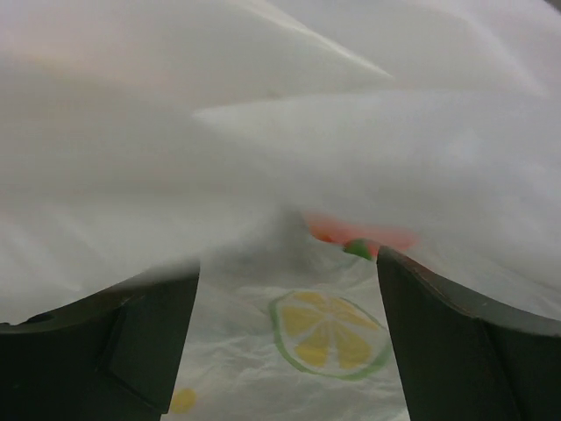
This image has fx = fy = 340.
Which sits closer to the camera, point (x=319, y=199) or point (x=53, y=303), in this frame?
Point (x=53, y=303).
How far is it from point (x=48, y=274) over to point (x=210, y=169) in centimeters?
10 centimetres.
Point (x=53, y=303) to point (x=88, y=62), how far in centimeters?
13 centimetres.
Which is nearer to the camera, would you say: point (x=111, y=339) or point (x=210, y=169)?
Point (x=111, y=339).
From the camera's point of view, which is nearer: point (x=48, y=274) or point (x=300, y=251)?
Point (x=48, y=274).
